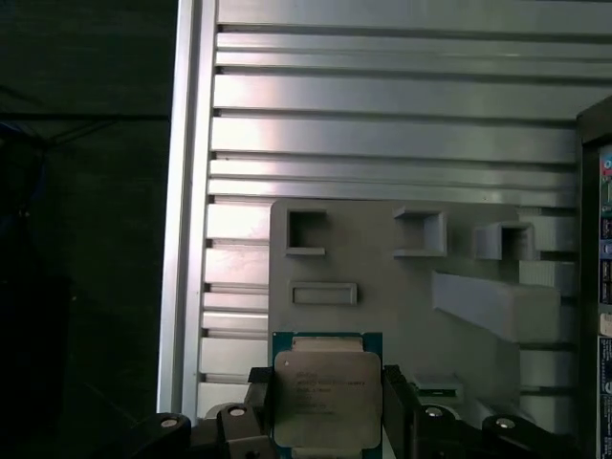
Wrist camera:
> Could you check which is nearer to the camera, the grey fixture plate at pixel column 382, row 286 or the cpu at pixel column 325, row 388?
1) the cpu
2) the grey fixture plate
1)
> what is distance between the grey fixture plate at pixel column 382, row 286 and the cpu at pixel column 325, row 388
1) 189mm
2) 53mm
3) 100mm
1)
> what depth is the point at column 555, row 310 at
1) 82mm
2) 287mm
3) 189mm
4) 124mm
3)
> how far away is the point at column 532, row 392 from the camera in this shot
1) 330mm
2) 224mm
1)
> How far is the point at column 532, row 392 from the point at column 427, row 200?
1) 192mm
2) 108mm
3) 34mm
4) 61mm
1)
